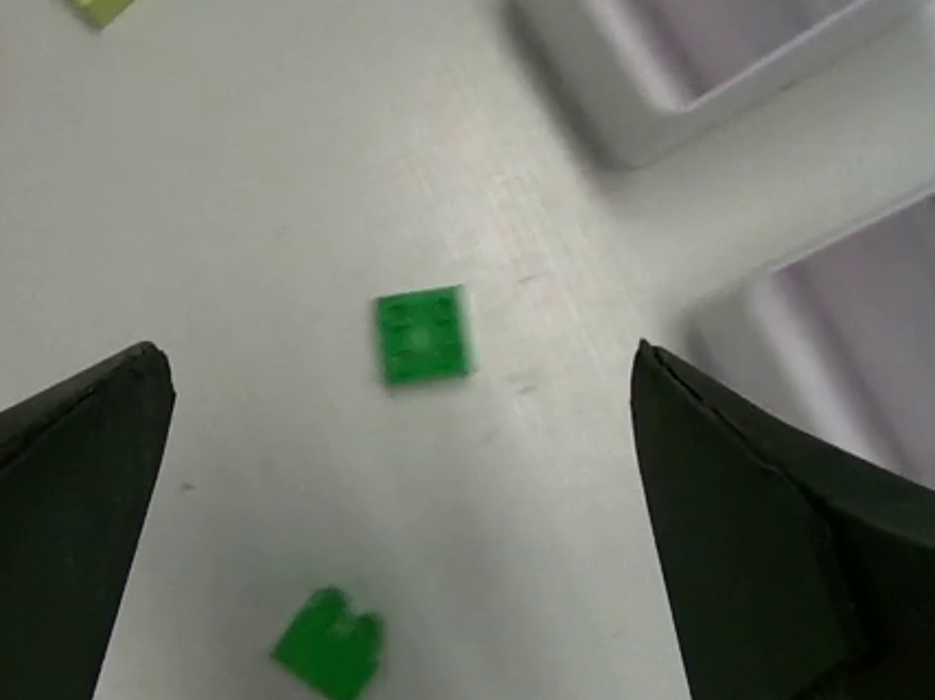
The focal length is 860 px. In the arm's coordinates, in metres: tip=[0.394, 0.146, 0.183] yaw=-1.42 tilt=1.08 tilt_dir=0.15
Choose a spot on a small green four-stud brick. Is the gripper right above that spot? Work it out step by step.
Small green four-stud brick: pixel (419, 324)
Spot straight below the gripper: (413, 402)
Error right in the picture ≈ 0.002 m
Error up in the picture ≈ 0.027 m
Picture right, in the arm's axes = (cos(yaw), sin(yaw)) = (cos(-1.42), sin(-1.42)) = (0.150, -0.989)
Picture up, in the arm's axes = (-sin(yaw), cos(yaw)) = (0.989, 0.150)
Move = error right × picture right + error up × picture up = 0.002 × (0.150, -0.989) + 0.027 × (0.989, 0.150) = (0.027, 0.002) m
New position = tip + move = (0.394, 0.146) + (0.027, 0.002) = (0.421, 0.148) m
Distance to move = √(0.027² + 0.002²) = 0.027 m
Lined up (within 0.02 m)? 0.027 ≥ 0.02, so no
